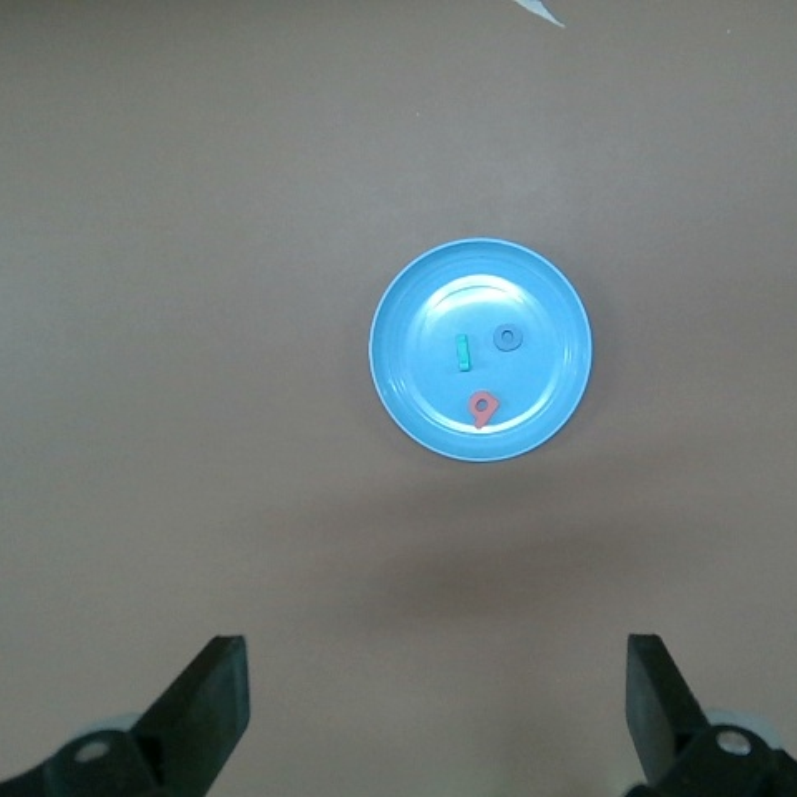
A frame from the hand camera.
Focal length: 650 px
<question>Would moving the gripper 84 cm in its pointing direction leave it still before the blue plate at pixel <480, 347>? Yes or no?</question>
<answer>no</answer>
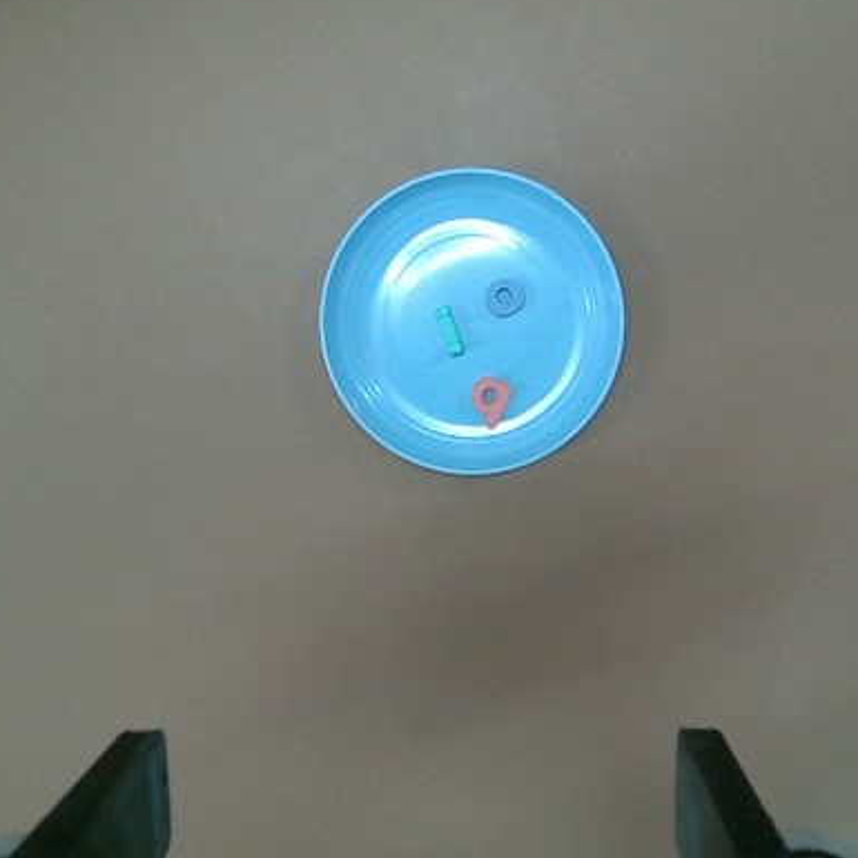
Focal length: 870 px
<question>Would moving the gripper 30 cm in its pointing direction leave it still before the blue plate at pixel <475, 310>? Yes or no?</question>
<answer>yes</answer>
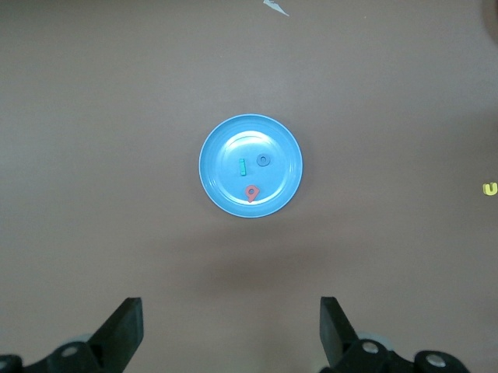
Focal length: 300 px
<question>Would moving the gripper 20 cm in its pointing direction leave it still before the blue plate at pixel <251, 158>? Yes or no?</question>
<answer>yes</answer>
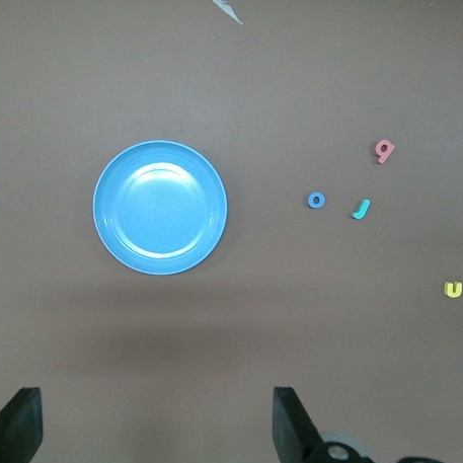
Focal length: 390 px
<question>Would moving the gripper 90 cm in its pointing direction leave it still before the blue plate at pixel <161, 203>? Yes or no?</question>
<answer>no</answer>
